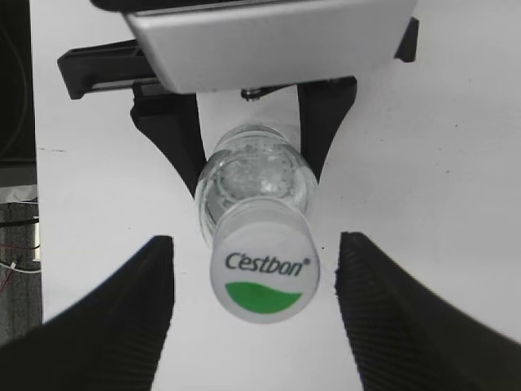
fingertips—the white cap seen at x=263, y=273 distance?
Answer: 0.3 in
